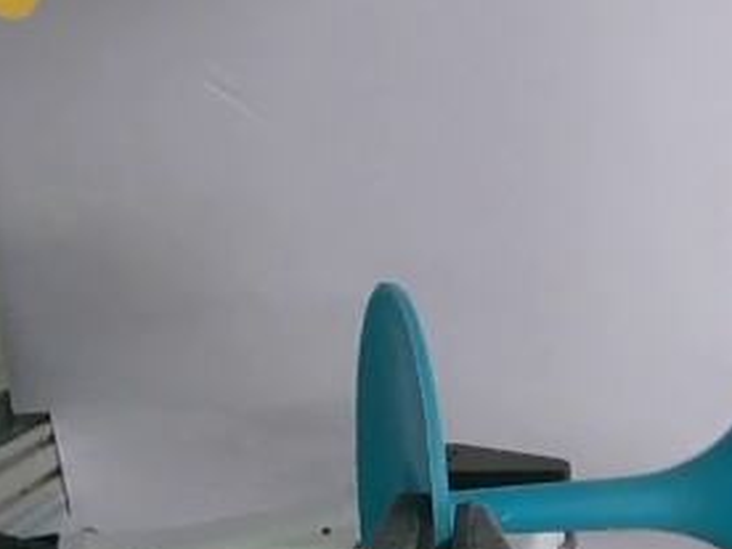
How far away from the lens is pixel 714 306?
813 mm

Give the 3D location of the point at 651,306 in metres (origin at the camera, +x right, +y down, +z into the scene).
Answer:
(0.229, 0.026, 0.820)

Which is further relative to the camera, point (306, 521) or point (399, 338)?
point (306, 521)

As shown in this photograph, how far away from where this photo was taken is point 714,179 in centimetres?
80.0

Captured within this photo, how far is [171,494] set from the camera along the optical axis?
90.2 centimetres

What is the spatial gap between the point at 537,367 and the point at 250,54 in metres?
0.336

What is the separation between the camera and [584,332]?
0.831m

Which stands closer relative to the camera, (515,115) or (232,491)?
(515,115)

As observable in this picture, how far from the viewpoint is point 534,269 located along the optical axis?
0.829 metres

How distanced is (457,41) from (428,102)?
5.1cm

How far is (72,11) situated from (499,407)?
1.517ft

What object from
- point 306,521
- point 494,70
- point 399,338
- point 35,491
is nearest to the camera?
point 399,338

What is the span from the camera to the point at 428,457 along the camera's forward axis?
5.86 inches

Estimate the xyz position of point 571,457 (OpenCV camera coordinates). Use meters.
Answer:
(0.172, 0.153, 0.846)

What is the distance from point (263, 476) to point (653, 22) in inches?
19.02

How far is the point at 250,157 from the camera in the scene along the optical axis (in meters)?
0.852

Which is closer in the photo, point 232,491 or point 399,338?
point 399,338

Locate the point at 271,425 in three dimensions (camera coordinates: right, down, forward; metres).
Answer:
(-0.078, 0.128, 0.877)

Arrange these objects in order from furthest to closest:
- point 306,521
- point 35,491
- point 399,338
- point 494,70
point 35,491 → point 494,70 → point 306,521 → point 399,338

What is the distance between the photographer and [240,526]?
61.4 cm

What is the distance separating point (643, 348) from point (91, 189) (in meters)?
0.467

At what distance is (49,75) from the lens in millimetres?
870

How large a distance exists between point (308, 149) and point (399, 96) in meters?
0.083
